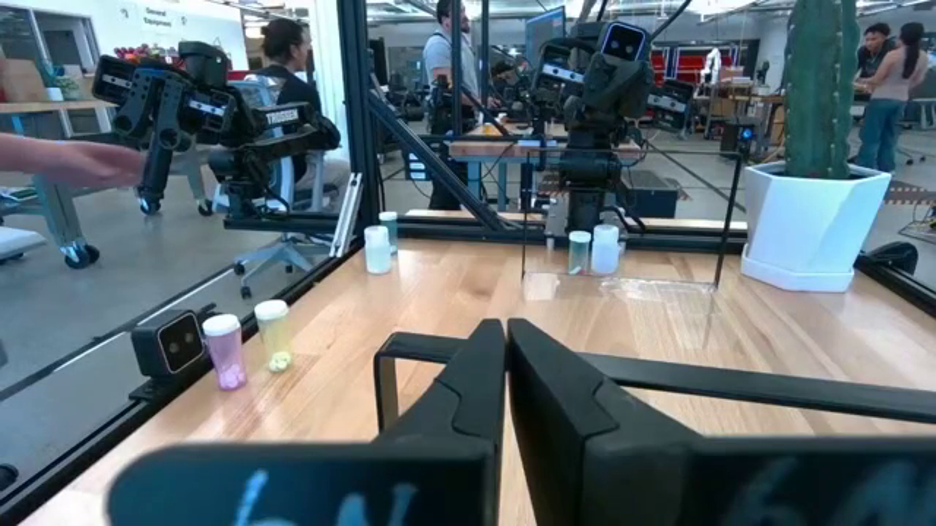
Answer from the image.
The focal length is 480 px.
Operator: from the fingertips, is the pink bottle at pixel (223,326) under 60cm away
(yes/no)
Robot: yes
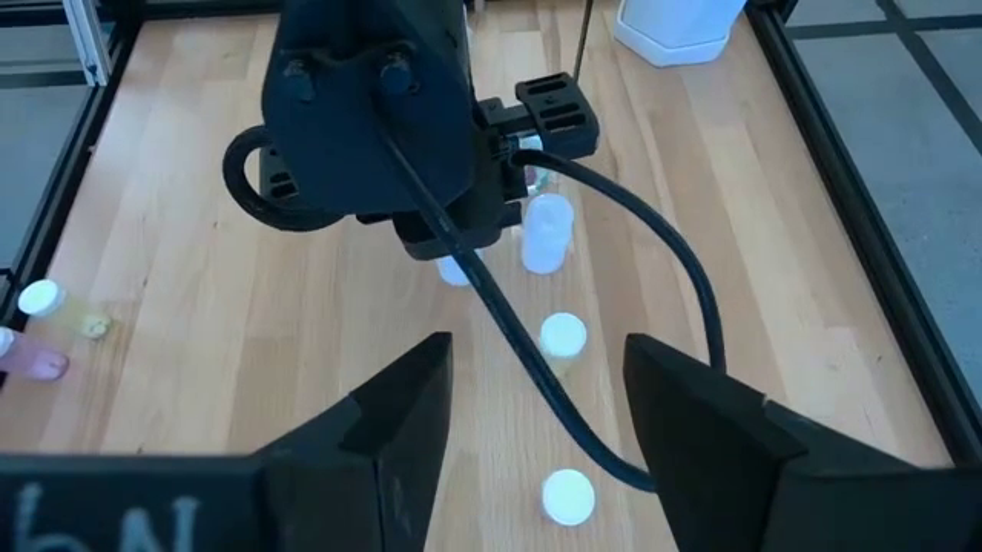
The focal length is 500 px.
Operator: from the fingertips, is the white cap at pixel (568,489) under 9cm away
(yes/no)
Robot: no
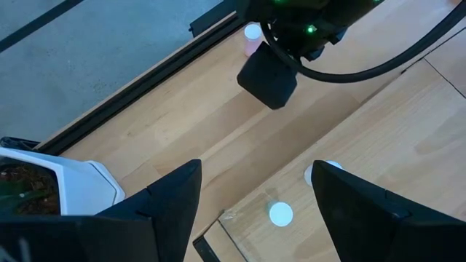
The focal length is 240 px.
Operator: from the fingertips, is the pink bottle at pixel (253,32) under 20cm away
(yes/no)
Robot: no
